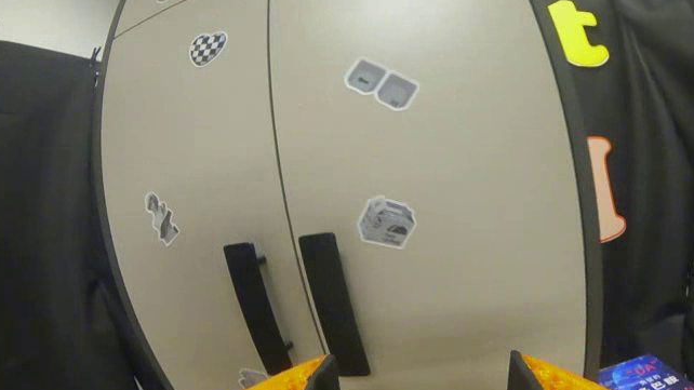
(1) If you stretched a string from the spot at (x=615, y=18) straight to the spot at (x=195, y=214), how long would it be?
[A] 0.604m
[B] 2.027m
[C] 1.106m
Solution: C
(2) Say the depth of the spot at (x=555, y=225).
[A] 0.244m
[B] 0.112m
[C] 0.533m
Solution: A
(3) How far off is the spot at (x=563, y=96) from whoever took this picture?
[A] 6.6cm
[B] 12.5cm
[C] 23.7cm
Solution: C
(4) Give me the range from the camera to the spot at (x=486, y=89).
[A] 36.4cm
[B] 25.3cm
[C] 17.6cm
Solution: B
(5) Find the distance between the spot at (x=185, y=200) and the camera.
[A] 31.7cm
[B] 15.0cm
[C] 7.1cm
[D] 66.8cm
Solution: A
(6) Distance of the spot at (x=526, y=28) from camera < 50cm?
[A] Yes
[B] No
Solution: A
